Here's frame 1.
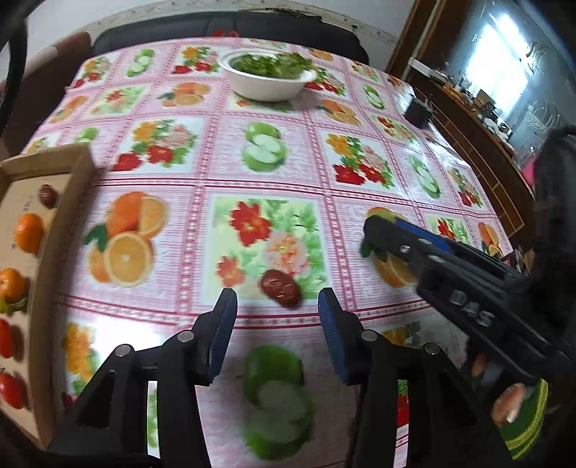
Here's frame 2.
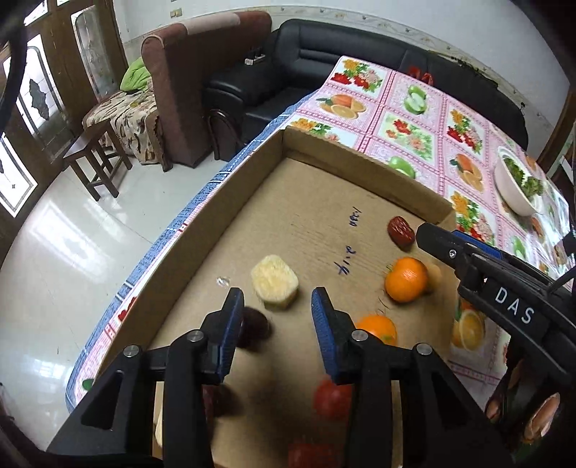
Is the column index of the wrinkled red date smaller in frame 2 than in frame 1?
no
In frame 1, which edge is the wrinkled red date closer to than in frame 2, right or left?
left
